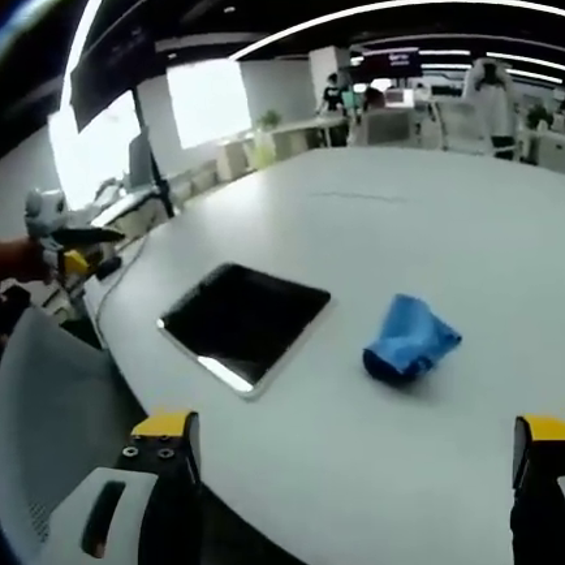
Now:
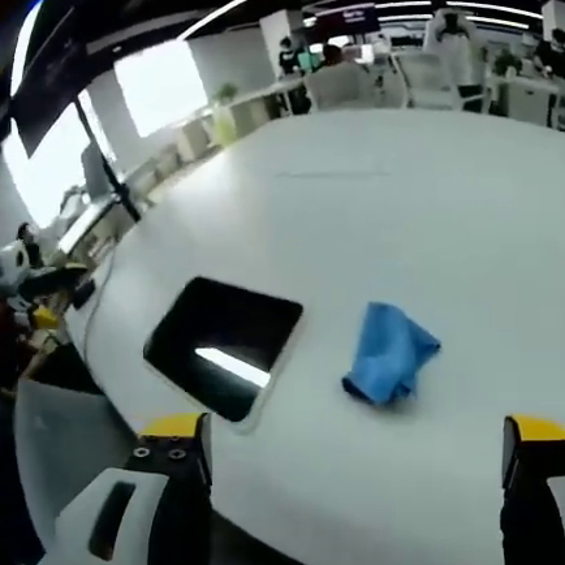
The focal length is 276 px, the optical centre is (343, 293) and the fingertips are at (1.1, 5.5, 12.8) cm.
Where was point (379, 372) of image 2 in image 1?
[402, 347]
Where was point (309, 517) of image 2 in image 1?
[307, 495]
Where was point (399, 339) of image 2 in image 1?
[422, 325]
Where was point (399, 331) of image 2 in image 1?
[422, 319]
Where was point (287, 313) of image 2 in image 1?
[313, 299]
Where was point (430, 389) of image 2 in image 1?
[448, 378]
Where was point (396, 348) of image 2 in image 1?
[419, 331]
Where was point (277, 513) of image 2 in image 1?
[273, 487]
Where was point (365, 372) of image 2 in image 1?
[387, 346]
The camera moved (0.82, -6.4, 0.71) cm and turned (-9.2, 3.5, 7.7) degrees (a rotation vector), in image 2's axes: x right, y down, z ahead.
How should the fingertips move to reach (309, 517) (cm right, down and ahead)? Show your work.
Same point in image 1: (307, 495)
Lens distortion: too large to triangulate
Depth by eye ≈ 17.9 cm
Right of the camera ≈ -3.0 cm
Down from the camera ≈ 19.5 cm
From the fingertips = (right, down, depth) - fingertips = (-3.0, 19.5, 17.9) - (1.1, 5.5, 12.8) = (-4.1, 14.0, 5.1) cm
Between the fingers? no
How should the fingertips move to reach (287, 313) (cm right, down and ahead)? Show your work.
Same point in image 1: (313, 299)
Lens distortion: small
Without the rotation = (313, 299) rotated by (9.2, -3.5, -7.7) degrees = (294, 260)
Shift in y = 260 - 313 = -53 px
Pixels from centre = 260 - 293 = -33 px
Depth = (focal length · move down - pixels from centre · move ahead) / shift = (276 · (-6.4) - (-33) · 0.71) / (-53) = (-1766.4 - (-23.43)) / (-53) = -1742.97 / (-53) = 32.9 cm
Right of the camera ≈ -6.9 cm
Down from the camera ≈ 2.4 cm
From the fingertips = (right, down, depth) - fingertips = (-6.9, 2.4, 32.9) - (1.1, 5.5, 12.8) = (-8.0, -3.1, 20.1) cm
Between the fingers? no
